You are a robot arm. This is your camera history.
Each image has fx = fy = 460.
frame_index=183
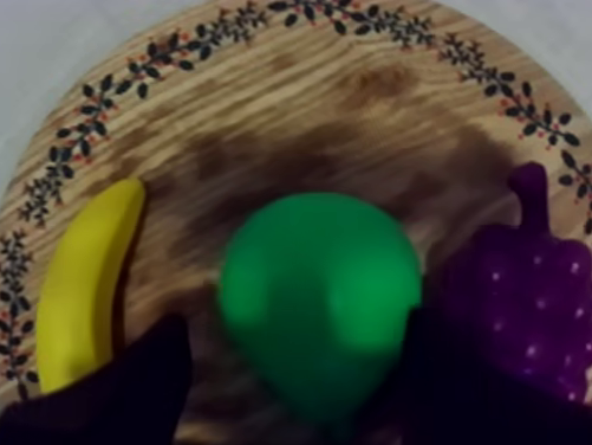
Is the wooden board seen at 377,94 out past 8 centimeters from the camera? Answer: Yes.
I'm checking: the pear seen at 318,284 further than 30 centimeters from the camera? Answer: No.
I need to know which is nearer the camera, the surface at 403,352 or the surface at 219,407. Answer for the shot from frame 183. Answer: The surface at 403,352.
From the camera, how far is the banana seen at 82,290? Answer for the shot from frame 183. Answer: Approximately 15.0 centimeters.
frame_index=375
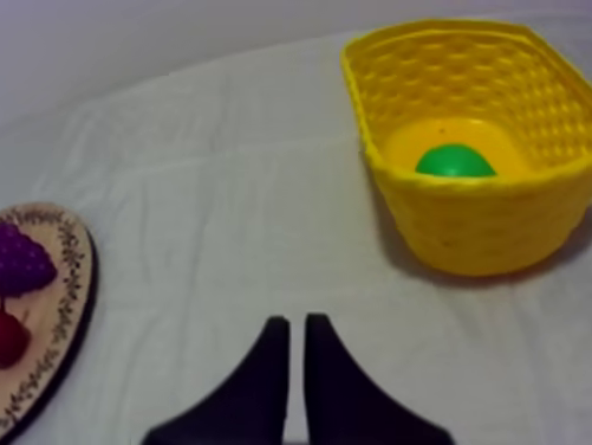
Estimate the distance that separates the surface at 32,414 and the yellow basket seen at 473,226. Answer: Approximately 33.2 centimeters.
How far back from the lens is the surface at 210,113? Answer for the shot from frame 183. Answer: Approximately 19.0 centimeters.
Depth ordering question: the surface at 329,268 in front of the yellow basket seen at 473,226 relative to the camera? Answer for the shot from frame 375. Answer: No.
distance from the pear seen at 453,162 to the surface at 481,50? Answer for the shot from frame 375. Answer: Approximately 15.1 centimeters.
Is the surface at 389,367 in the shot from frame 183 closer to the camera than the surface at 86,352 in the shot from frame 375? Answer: Yes.
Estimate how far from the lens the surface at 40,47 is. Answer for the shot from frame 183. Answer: Approximately 20.6 centimeters.
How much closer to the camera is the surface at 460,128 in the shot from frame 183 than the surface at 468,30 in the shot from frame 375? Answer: 18.6 centimeters.
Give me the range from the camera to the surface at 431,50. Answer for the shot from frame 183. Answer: Approximately 18.7 centimeters.
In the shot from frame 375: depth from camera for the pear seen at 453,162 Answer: Approximately 30.5 centimeters.
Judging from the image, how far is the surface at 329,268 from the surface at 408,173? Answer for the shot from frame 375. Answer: Approximately 11.6 centimeters.
